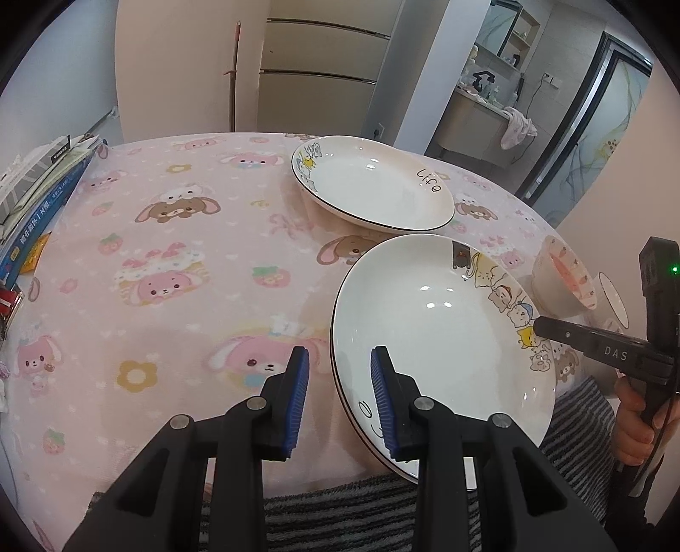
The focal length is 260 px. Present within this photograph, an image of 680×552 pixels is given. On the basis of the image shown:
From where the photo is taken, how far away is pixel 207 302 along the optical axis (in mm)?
181

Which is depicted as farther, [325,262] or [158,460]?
[325,262]

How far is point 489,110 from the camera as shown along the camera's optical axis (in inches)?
44.54

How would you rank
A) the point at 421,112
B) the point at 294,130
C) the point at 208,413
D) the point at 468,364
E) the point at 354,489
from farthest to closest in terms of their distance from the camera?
1. the point at 421,112
2. the point at 294,130
3. the point at 468,364
4. the point at 208,413
5. the point at 354,489

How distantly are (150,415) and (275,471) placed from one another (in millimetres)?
91

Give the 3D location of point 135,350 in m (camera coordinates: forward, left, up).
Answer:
(0.144, 0.150, -0.047)

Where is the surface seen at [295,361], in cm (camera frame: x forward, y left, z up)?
(10.4, 1.8, -3.1)

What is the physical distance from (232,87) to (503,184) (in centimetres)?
217.6

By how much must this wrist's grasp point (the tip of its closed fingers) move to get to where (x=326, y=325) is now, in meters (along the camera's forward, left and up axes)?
(0.064, 0.009, 0.005)

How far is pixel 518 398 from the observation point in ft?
0.556

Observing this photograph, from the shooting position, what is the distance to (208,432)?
65 millimetres

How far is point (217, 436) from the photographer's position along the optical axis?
6.4 cm

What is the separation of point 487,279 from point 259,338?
209 millimetres

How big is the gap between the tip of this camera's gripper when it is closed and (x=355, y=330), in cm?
3.8

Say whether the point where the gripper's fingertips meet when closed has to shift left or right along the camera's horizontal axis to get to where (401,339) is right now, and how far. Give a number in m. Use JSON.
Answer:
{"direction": "right", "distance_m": 0.047}

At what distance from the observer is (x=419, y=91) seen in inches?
40.78

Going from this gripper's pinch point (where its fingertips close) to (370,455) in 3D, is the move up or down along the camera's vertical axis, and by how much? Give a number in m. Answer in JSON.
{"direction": "down", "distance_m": 0.075}

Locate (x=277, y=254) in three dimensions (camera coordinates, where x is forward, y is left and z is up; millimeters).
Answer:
(222, 54, 27)

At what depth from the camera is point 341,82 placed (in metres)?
0.881

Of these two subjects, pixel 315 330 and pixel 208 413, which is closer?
pixel 208 413

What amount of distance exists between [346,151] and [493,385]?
1.115 feet

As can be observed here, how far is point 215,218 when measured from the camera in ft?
0.762

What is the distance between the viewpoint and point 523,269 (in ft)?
1.000

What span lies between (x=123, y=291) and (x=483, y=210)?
0.482 m

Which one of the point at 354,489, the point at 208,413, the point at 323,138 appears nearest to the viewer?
the point at 354,489

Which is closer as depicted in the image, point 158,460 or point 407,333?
point 158,460

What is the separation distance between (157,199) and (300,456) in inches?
11.40
